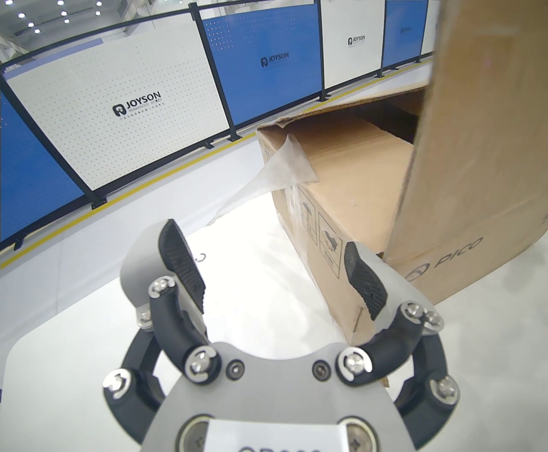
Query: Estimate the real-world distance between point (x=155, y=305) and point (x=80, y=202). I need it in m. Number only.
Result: 2.42
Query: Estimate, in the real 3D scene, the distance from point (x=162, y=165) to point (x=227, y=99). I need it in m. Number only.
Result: 0.95
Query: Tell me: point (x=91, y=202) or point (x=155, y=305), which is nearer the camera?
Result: point (x=155, y=305)
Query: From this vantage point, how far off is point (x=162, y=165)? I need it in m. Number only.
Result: 2.01
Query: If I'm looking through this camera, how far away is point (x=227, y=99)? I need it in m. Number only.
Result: 2.09
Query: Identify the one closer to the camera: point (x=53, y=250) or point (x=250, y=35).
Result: point (x=53, y=250)
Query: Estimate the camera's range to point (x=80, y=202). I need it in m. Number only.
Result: 1.74
